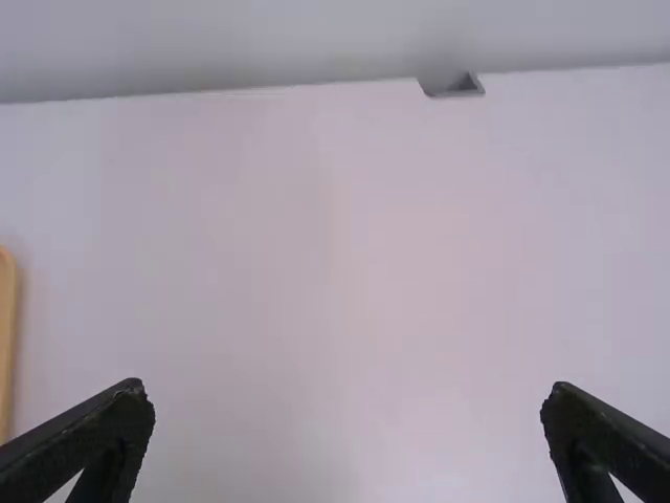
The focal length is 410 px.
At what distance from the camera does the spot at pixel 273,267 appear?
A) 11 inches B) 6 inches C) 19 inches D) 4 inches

A

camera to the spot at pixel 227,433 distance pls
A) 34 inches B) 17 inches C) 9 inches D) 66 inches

C

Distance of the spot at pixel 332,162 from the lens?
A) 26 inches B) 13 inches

B

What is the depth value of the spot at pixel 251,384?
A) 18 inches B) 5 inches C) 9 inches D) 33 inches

C

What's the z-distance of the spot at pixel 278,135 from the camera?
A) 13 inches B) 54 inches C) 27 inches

A

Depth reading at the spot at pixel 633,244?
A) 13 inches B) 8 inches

A

